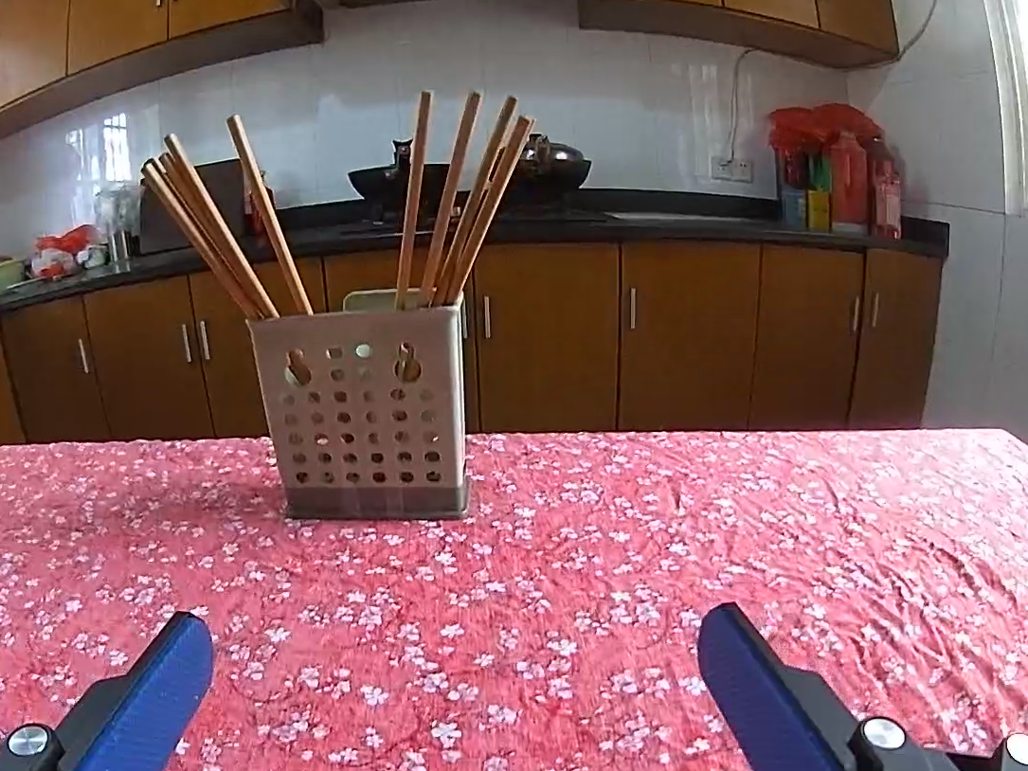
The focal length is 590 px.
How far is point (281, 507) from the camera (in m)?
0.422
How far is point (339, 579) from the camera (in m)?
0.336
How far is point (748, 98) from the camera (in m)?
1.714
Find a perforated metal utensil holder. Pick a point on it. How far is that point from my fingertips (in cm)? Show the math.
Where the fingertips would meet: pixel (461, 607), depth ≈ 12.9 cm
Perforated metal utensil holder: pixel (360, 388), depth ≈ 36.2 cm
Ahead = object depth − fingertip depth = 36.2 − 12.9 = 23.3 cm
Right of the fingertips ≈ -6.1 cm
Down from the fingertips ≈ -7.2 cm
Total distance = √(ahead² + right² + down²) = √(23.3² + (-6.1)² + (-7.2)²) = 25.1 cm
